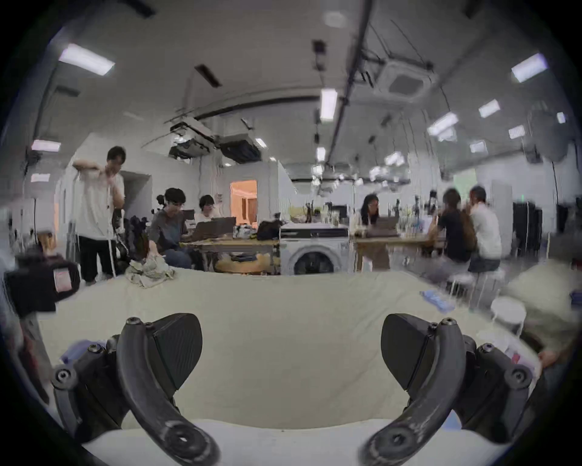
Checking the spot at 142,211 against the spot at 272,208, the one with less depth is the spot at 142,211.
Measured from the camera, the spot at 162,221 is 1.5 m away.
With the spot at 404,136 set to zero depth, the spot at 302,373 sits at -4.8 m.
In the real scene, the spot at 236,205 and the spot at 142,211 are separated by 3.5 m, point to point.
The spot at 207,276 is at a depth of 1.0 m.
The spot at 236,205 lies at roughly 6.4 m from the camera.
